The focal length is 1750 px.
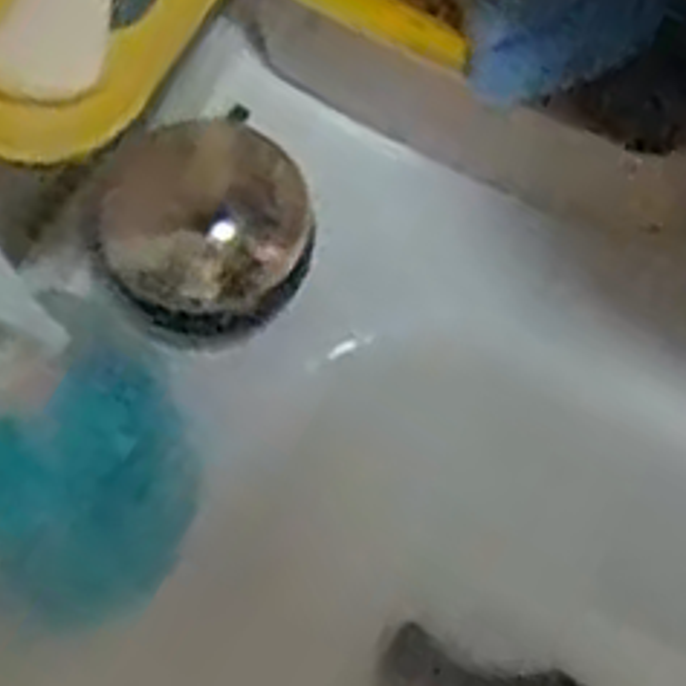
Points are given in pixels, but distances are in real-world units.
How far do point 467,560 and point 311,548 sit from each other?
5.7 cm

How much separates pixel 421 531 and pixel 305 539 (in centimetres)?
4.2

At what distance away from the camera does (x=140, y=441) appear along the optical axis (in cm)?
55.1

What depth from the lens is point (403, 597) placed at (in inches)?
25.66

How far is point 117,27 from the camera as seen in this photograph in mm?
515

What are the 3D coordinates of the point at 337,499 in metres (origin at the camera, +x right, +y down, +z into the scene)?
(-0.002, 0.056, 0.645)

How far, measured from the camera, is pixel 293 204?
0.624 m

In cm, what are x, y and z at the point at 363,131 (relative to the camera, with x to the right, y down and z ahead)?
(0.8, -8.2, 67.3)

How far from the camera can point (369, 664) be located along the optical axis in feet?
2.140

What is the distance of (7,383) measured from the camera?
1.582 feet

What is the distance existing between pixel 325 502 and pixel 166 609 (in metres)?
0.068

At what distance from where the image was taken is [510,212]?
0.658m

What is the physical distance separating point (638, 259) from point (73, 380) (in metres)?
0.217

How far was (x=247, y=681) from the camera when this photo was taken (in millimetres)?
650

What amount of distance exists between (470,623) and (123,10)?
264mm

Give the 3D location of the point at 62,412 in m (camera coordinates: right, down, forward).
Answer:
(-0.085, 0.020, 0.544)

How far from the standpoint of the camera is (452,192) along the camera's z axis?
66.4cm
